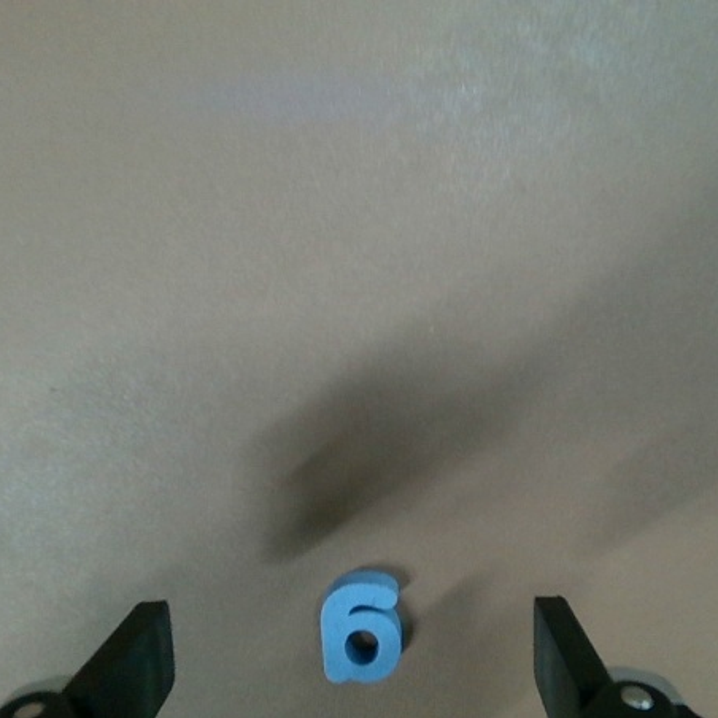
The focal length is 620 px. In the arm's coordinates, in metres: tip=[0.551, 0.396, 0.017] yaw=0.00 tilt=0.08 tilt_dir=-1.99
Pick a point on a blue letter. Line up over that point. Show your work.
Blue letter: at (361, 626)
Spot straight below the gripper: (358, 577)
Error right in the image: about 0.000 m
Error up in the image: about -0.015 m
Image right, in the arm's axes = (cos(yaw), sin(yaw)) = (cos(0.00), sin(0.00)) = (1.000, 0.000)
Image up, in the arm's axes = (-sin(yaw), cos(yaw)) = (0.000, 1.000)
Move = error right * image right + error up * image up = 0.000 * (1.000, 0.000) + (-0.015) * (0.000, 1.000) = (0.000, -0.015) m
Goal = tip + move = (0.551, 0.396) + (0.000, -0.015) = (0.551, 0.381) m
Distance to move = sqrt(0.000^2 + (-0.015)^2) = 0.015 m
Lined up before moving (within 0.02 m)? 0.015 < 0.02, so yes
